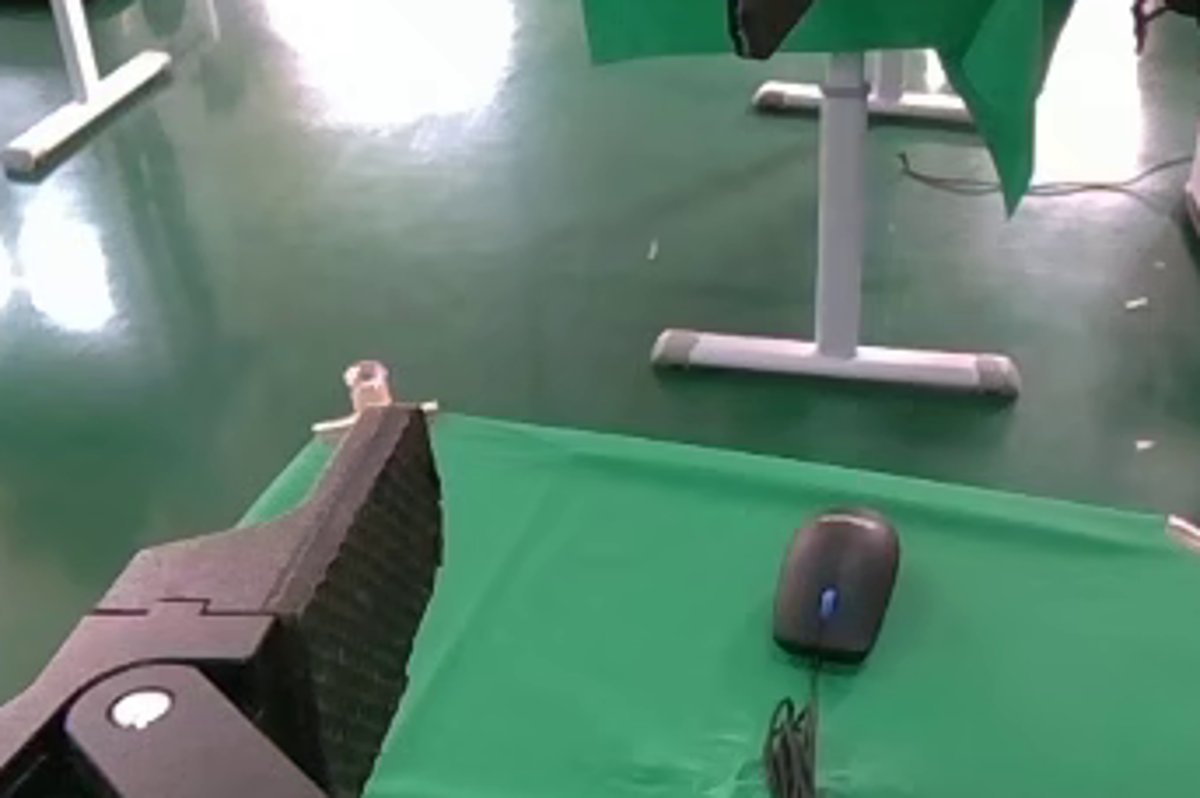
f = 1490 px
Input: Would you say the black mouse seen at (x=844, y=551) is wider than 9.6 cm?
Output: No.
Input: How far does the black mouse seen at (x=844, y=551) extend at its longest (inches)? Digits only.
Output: 3.6
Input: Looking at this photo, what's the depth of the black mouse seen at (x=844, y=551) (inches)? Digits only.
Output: 32.2
